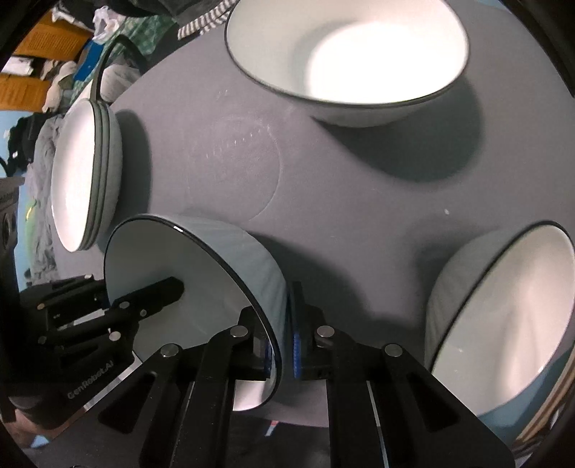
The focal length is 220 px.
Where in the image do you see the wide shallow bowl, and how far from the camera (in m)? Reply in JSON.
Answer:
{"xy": [344, 58], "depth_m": 0.103}

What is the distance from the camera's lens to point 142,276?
12.0cm

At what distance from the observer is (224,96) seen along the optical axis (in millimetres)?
139

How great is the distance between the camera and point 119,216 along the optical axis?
196mm

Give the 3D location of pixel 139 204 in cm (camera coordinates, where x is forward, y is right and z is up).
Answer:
(18.2, -13.4, 2.8)

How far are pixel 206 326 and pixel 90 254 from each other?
245mm

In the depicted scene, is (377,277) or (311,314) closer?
(311,314)

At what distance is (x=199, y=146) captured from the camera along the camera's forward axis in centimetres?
15.1

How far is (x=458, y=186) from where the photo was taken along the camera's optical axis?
9.9cm

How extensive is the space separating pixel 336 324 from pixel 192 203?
13.7 cm

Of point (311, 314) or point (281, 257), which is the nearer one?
point (311, 314)

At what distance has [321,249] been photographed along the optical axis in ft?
0.439

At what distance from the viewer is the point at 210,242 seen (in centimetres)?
8.2

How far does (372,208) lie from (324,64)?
0.097 metres

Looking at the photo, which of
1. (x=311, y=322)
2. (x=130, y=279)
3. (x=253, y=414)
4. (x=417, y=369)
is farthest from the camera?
(x=253, y=414)

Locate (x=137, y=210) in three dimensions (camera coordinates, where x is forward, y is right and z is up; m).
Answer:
(0.185, -0.139, 0.022)

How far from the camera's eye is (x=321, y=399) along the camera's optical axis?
0.487 feet

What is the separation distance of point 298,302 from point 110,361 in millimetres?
89
